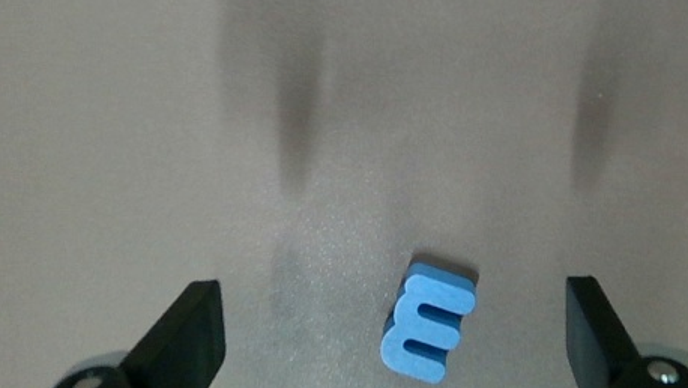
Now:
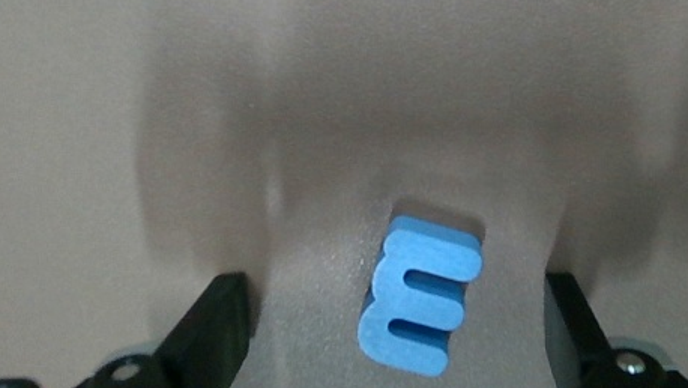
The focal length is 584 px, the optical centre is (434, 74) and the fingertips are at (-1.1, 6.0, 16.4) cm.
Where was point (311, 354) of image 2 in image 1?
[342, 361]
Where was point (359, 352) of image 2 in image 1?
[380, 362]
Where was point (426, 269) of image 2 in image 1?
[434, 304]
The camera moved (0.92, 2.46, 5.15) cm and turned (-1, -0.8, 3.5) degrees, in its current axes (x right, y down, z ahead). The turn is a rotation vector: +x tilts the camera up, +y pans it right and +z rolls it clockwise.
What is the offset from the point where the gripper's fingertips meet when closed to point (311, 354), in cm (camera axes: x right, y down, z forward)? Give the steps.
In image 1: (342, 361)
Lens distortion: small
Without the rotation = (342, 361) rotated by (1, 0.8, -3.5) degrees = (368, 353)
Disparity in x = 368 − 311 = 57 px
Pixels from centre = 368 − 434 = -66 px
Depth = (focal length × move right − pixels from centre × move ahead) ÷ disparity = (584 × 0.92 − (-66) × 5.15) ÷ 57 = (537.28 − (-339.9)) ÷ 57 = 877.18 ÷ 57 = 15.4 cm
Right of the camera = (x − centre x) × depth ÷ focal length = (311 − 434) × 15.4 ÷ 584 = -3.2 cm
Down from the camera = (y − centre y) × depth ÷ focal length = (354 − 74) × 15.4 ÷ 584 = 7.4 cm
From the fingertips = (right, down, depth) − fingertips = (-3.2, 7.4, 15.4) − (-1.1, 6.0, 16.4) = (-2.1, 1.4, -1.0) cm
Between the fingers? maybe
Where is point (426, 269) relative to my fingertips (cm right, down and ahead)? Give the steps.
In image 1: (434, 304)
Lens distortion: small
Without the rotation = (434, 304) rotated by (1, 0.8, -3.5) degrees = (456, 292)
Disparity in x = 456 − 426 = 30 px
Pixels from centre = 456 − 434 = 22 px
Depth = (focal length × move right − pixels from centre × move ahead) ÷ disparity = (584 × 0.92 − 22 × 5.15) ÷ 30 = (537.28 − 113.3) ÷ 30 = 423.98 ÷ 30 = 14.1 cm
Right of the camera = (x − centre x) × depth ÷ focal length = (426 − 434) × 14.1 ÷ 584 = -0.2 cm
Down from the camera = (y − centre y) × depth ÷ focal length = (269 − 74) × 14.1 ÷ 584 = 4.7 cm
From the fingertips = (right, down, depth) − fingertips = (-0.2, 4.7, 14.1) − (-1.1, 6.0, 16.4) = (0.9, -1.3, -2.3) cm
Between the fingers? maybe
